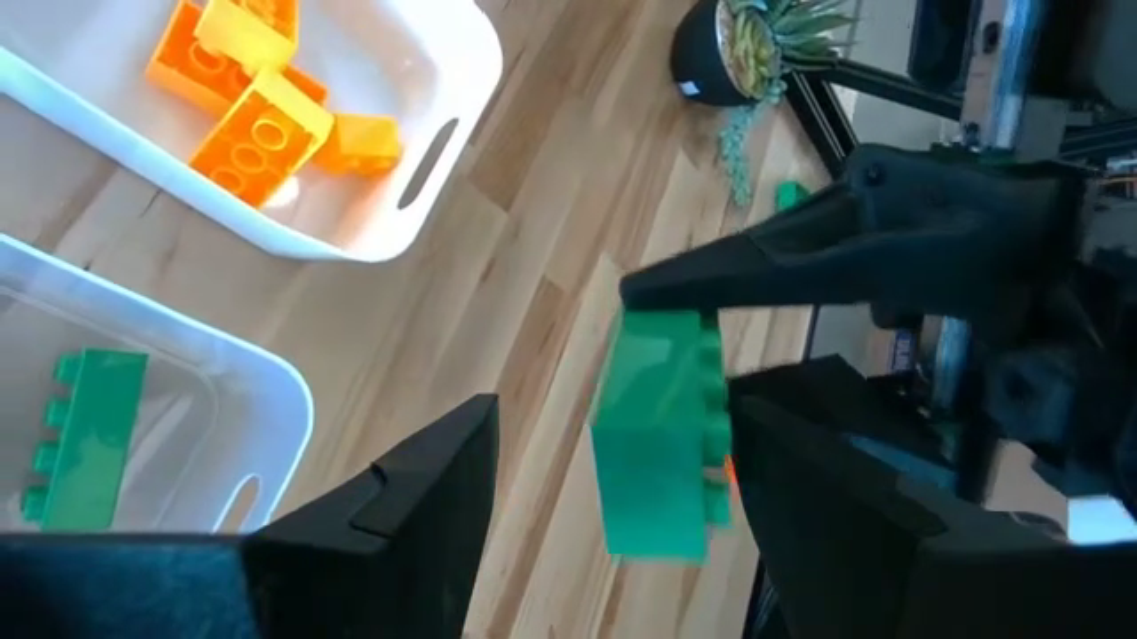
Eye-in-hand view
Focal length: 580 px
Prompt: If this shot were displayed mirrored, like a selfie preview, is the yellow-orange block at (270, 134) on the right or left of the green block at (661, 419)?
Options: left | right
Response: right

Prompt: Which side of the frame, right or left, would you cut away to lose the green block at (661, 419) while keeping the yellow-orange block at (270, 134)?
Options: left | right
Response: right

